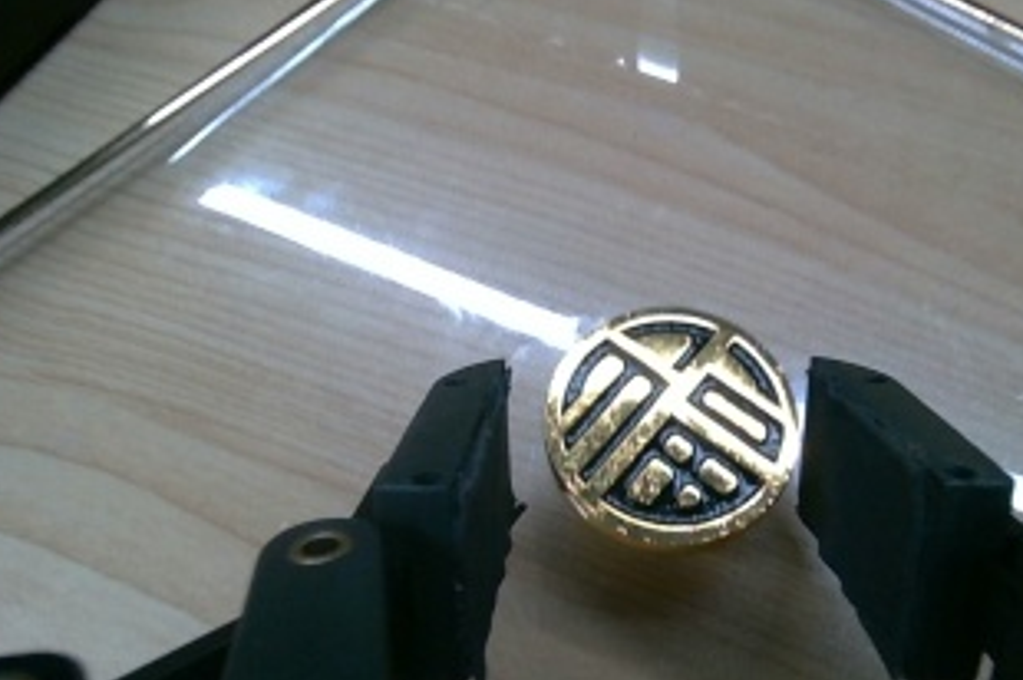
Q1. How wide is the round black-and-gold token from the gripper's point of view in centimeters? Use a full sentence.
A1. The round black-and-gold token has a width of 3.0 cm.

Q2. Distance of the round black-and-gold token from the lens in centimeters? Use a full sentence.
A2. Along the camera's viewing axis, the round black-and-gold token is 8.5 cm out.

